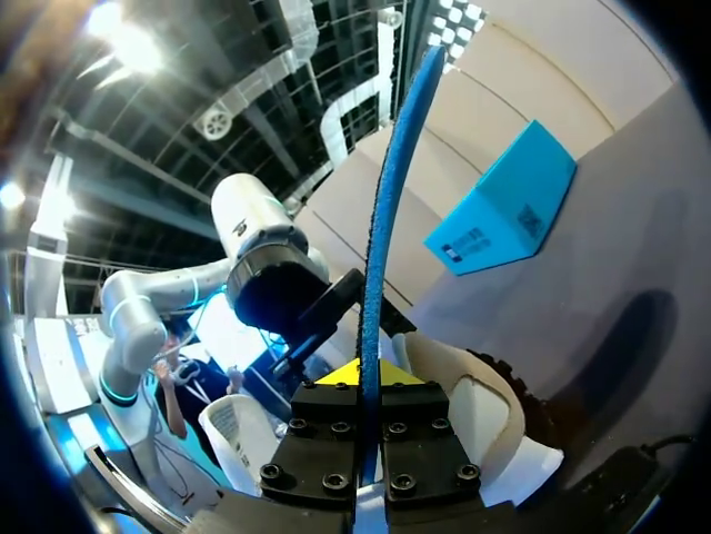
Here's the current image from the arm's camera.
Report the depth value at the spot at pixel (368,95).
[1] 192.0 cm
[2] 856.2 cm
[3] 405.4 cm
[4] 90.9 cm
[3]
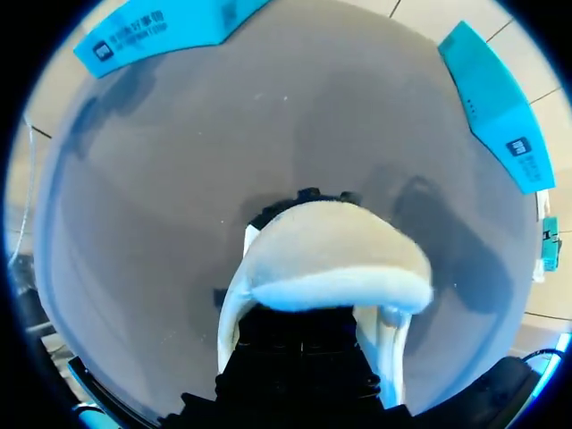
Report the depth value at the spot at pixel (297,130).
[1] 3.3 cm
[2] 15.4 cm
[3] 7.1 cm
[2]
